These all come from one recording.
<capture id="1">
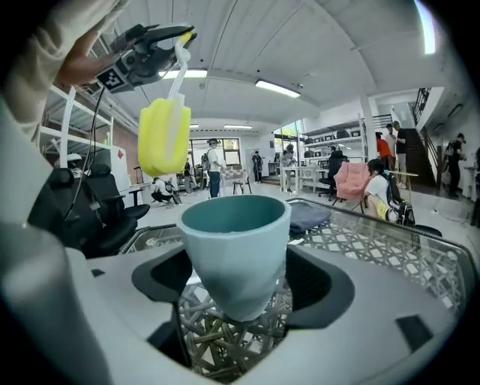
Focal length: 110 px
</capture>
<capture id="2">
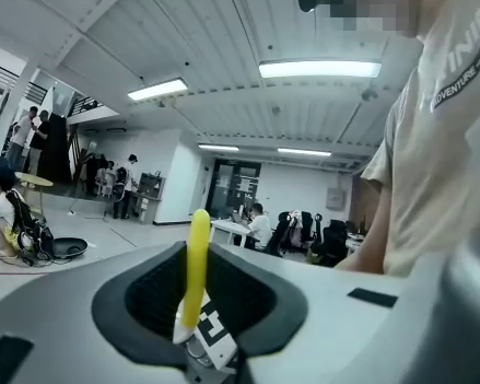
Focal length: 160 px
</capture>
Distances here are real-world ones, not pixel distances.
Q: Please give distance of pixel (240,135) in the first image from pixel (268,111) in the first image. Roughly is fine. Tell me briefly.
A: Roughly 2.4m in a straight line.
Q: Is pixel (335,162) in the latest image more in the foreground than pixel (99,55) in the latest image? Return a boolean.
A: false
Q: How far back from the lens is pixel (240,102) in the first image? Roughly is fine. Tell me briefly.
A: 2.9m.
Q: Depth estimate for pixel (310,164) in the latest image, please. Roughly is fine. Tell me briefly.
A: 5.2m.
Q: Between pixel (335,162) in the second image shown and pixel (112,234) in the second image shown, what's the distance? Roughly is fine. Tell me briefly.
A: Somewhere around 6.0m.
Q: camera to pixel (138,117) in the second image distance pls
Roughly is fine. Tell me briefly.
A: Close to 3.6m.
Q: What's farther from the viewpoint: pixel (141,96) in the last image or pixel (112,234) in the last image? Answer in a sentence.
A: It's pixel (112,234) in the last image.
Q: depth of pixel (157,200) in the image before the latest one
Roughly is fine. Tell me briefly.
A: Depth: 3.0m.
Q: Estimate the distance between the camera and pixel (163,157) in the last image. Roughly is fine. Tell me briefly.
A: Somewhere near 4.1m.
